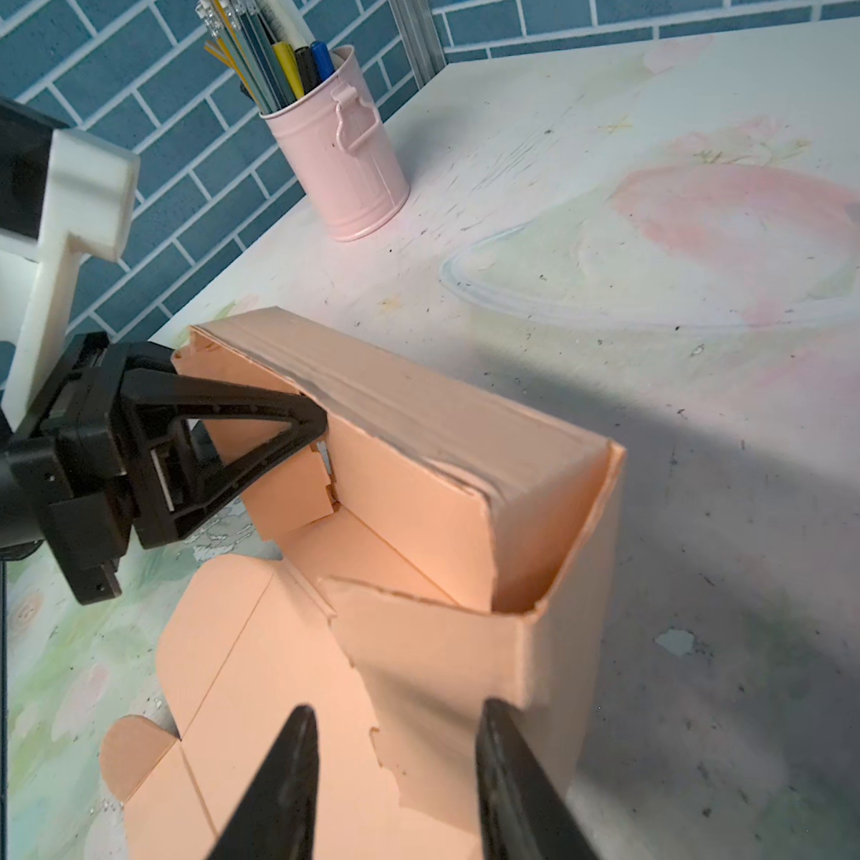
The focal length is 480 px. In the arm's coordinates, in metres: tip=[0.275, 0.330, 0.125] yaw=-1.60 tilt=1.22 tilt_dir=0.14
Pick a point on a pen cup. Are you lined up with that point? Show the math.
Pen cup: at (344, 165)
Where the gripper would land if it went straight down: (522, 807)
Error right in the picture ≈ -0.065 m
Error up in the picture ≈ 0.431 m
Picture right, in the arm's axes = (cos(yaw), sin(yaw)) = (cos(-1.60), sin(-1.60)) = (-0.029, -1.000)
Picture up, in the arm's axes = (-sin(yaw), cos(yaw)) = (1.000, -0.029)
Move = error right × picture right + error up × picture up = -0.065 × (-0.029, -1.000) + 0.431 × (1.000, -0.029) = (0.433, 0.053) m
Target = tip + move = (0.275, 0.330) + (0.433, 0.053) = (0.708, 0.383) m
Distance to move = √(0.433² + 0.053²) = 0.436 m
Lined up (within 0.02 m)? 0.436 ≥ 0.02, so no
